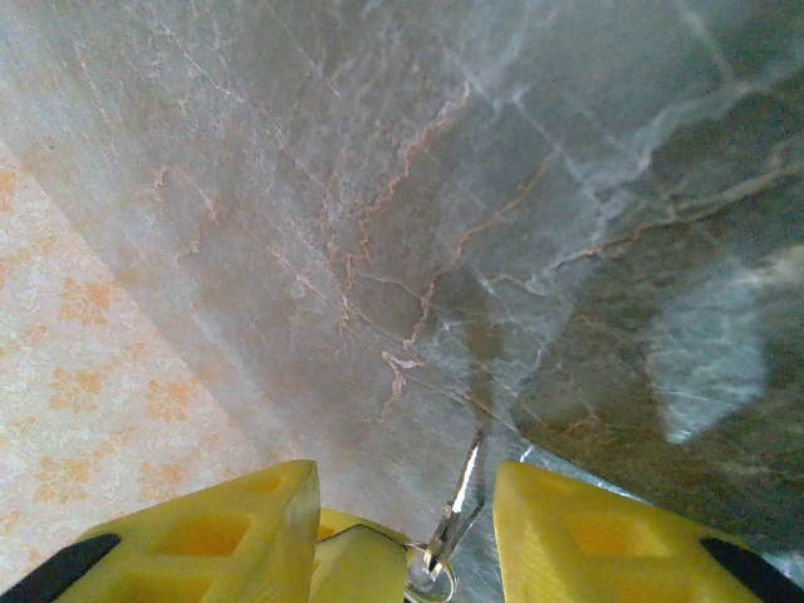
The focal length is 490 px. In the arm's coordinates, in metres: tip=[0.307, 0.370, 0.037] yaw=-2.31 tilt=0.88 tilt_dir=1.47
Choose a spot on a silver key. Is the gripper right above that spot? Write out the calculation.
Silver key: at (462, 496)
Where the gripper would land: (464, 423)
Gap right in the image ~ 0.008 m
Gap up in the image ~ -0.019 m
Image right, in the arm's axes = (cos(yaw), sin(yaw)) = (cos(-2.31), sin(-2.31)) = (-0.674, -0.739)
Image up, in the arm's axes = (-sin(yaw), cos(yaw)) = (0.739, -0.674)
Move = gap right * image right + gap up * image up = 0.008 * (-0.674, -0.739) + (-0.019) * (0.739, -0.674) = (-0.019, 0.007) m
Goal = tip + move = (0.307, 0.370) + (-0.019, 0.007) = (0.288, 0.377) m
Length of the move = sqrt((-0.019)**2 + 0.007**2) = 0.02025 m
Lined up (within 0.02 m)? 0.02025 >= 0.02, so no
